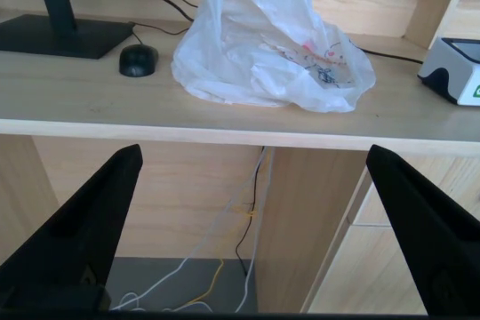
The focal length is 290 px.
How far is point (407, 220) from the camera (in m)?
0.10
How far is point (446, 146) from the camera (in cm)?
33.1
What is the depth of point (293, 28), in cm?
51.1
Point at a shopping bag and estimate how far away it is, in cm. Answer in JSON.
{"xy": [272, 53], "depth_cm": 30.8}
